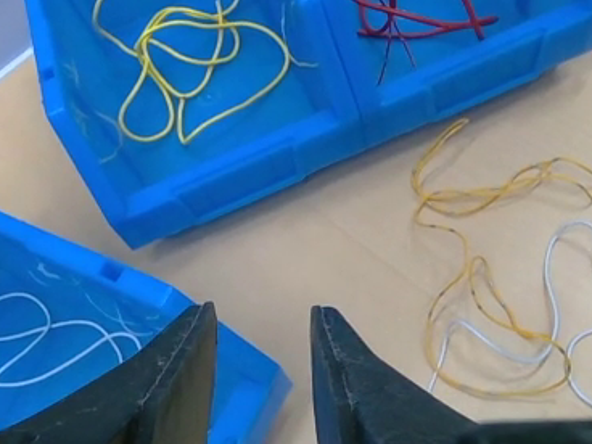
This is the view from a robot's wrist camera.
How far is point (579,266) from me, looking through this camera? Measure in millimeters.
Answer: around 336 millimeters
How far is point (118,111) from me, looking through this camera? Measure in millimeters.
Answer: around 440 millimeters
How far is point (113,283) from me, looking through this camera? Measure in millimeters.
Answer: around 259 millimeters
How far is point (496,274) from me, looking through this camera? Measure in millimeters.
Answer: around 344 millimeters
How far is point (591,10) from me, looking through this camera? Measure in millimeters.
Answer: around 349 millimeters
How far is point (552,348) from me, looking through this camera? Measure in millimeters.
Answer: around 317 millimeters
